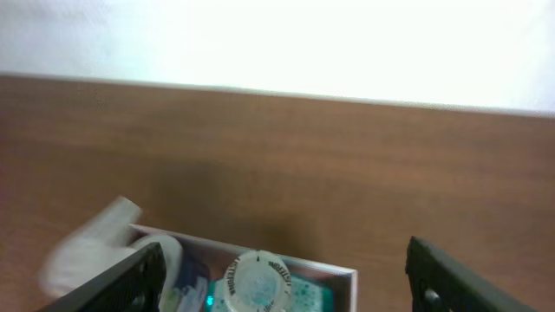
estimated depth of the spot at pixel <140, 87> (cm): 51
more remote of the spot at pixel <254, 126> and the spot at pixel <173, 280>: spot at pixel <254, 126>
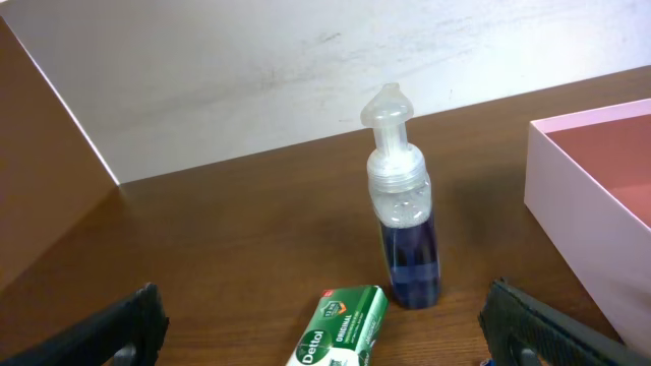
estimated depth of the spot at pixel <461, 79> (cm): 56
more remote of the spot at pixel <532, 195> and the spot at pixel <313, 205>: spot at pixel <313, 205>
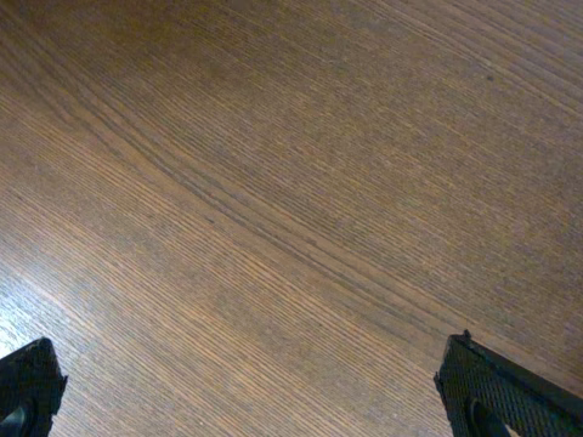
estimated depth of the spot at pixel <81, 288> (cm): 24
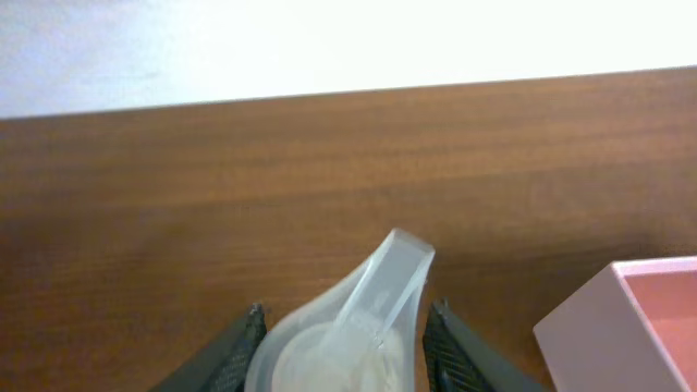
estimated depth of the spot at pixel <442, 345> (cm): 8
